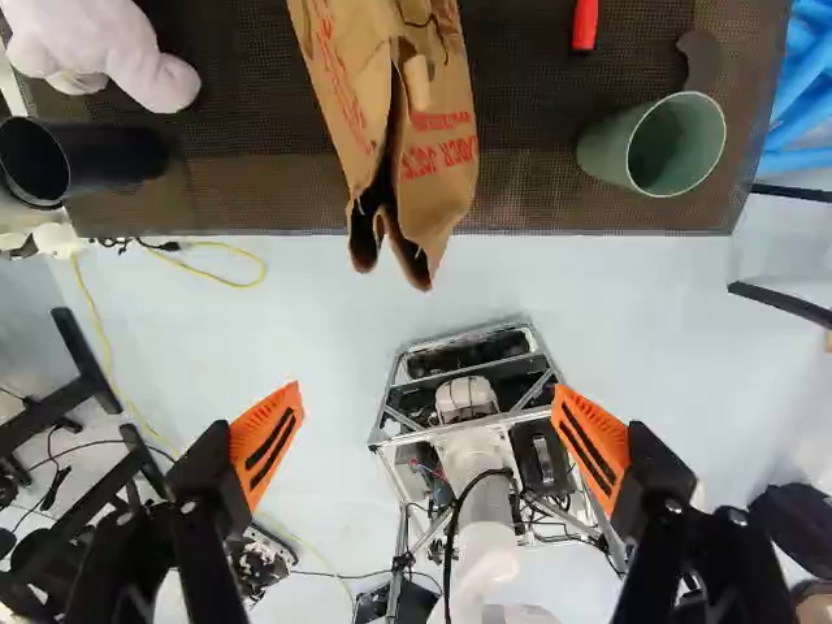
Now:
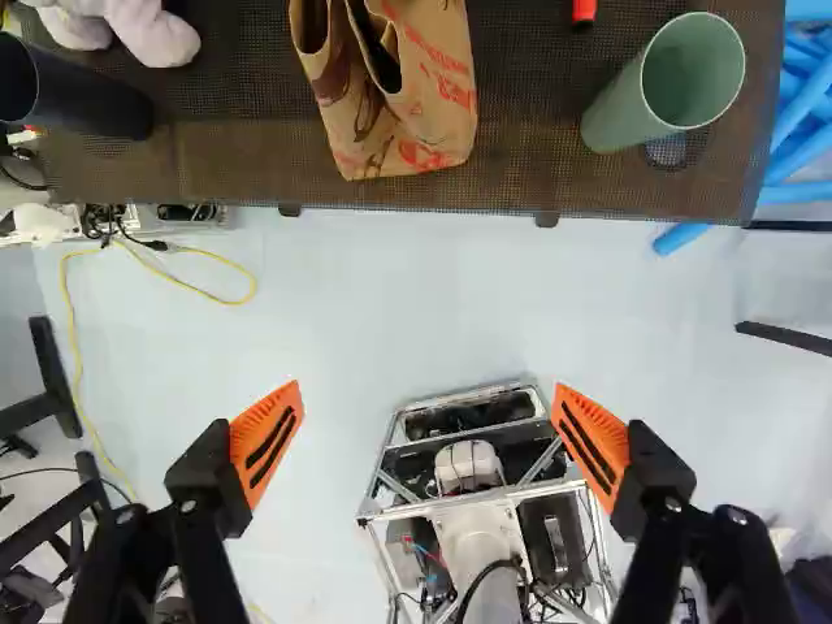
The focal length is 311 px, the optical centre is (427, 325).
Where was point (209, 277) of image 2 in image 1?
[219, 262]
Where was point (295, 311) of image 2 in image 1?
[305, 291]
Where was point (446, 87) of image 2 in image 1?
[450, 151]
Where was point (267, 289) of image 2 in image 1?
[276, 271]
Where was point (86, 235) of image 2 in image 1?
[102, 244]
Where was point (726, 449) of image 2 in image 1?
[709, 396]
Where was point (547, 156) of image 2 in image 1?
[545, 180]
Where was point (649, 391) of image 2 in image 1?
[641, 349]
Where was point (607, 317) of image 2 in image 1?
[605, 284]
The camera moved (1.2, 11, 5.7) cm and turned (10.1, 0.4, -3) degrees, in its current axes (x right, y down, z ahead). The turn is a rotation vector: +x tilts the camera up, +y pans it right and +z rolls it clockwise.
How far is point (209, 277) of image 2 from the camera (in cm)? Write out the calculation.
Match in image 1: (219, 262)
Lens distortion: small
With the camera's turn undone = (219, 262) rotated by (-10.1, -0.4, 3) degrees = (223, 307)
Disparity in y = 307 - 277 = 30 px
Pixels from centre = 307 - 325 = -18 px
Depth = (focal length * move down - pixels from centre * move ahead) / disparity = (311 * 11 - (-18) * 5.7) / 30 = (3421 - (-102.6)) / 30 = 3523.6 / 30 = 117.5 cm
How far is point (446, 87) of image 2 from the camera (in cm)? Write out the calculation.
Match in image 1: (450, 151)
Lens distortion: small
With the camera's turn undone = (450, 151) rotated by (-10.1, -0.4, 3) degrees = (453, 218)
Disparity in y = 218 - 87 = 131 px
Pixels from centre = 218 - 325 = -107 px
Depth = (focal length * move down - pixels from centre * move ahead) / disparity = (311 * 11 - (-107) * 5.7) / 131 = (3421 - (-609.9)) / 131 = 4030.9 / 131 = 30.8 cm
